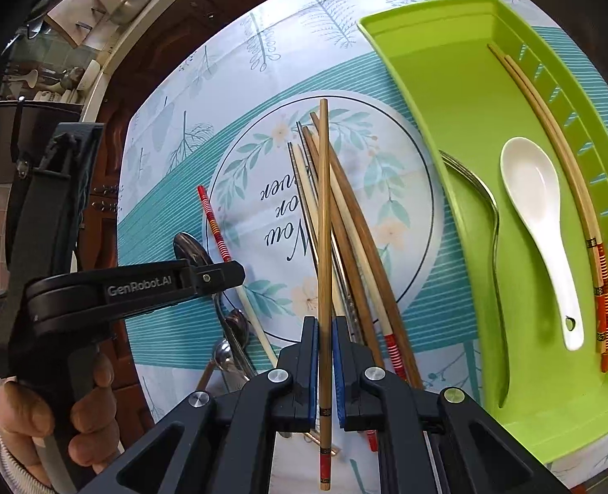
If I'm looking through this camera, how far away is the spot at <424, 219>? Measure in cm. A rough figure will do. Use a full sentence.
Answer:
The z-distance from the camera to the spot at <424, 219> is 14 cm.
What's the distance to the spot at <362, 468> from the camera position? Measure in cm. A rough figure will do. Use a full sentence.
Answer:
Along the camera's viewing axis, the spot at <362, 468> is 14 cm out.
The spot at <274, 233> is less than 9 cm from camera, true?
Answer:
No
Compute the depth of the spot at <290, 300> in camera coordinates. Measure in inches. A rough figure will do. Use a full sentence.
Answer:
The spot at <290, 300> appears at a camera distance of 7 in.
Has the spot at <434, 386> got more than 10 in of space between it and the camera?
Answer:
No
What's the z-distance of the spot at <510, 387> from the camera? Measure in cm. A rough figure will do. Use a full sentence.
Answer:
The depth of the spot at <510, 387> is 10 cm.
